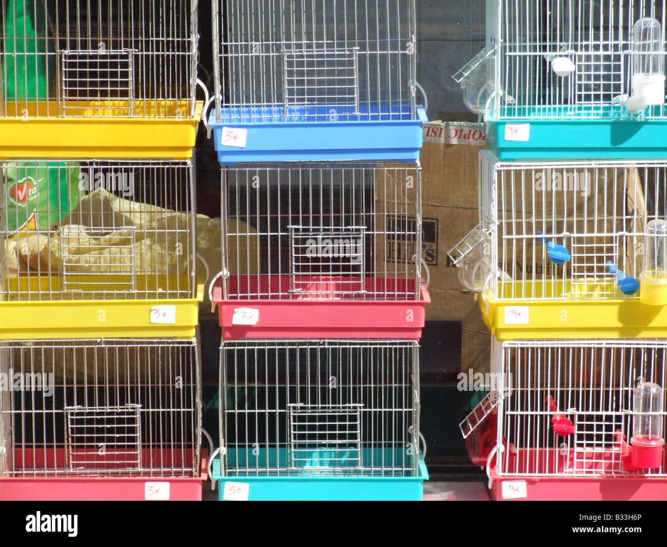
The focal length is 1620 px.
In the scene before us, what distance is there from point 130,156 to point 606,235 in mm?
1391

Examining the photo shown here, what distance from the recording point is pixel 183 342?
5.32 metres

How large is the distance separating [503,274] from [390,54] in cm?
85

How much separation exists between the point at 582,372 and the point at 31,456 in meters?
1.85

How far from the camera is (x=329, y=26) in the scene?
16.6ft

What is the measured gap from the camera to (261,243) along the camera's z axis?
5469 millimetres

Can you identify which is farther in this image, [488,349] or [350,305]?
[488,349]

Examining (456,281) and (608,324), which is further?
(456,281)

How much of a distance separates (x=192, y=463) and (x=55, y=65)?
4.46 ft

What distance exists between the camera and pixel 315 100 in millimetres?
5016

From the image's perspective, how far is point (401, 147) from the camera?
4.62 meters

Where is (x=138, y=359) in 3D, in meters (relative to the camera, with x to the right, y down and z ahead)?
(-0.62, 0.27, 5.12)

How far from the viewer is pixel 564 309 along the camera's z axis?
4.71 metres

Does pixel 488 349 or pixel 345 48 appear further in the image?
pixel 488 349

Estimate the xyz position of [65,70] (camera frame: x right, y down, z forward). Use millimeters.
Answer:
(-807, -611, 4871)

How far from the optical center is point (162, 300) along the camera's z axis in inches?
187

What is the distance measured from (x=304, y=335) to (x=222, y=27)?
3.45 feet

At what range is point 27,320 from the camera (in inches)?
187

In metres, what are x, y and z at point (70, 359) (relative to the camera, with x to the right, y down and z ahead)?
(-0.90, 0.29, 5.53)

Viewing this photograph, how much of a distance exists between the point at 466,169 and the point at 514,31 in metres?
0.69

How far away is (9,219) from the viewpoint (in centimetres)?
505
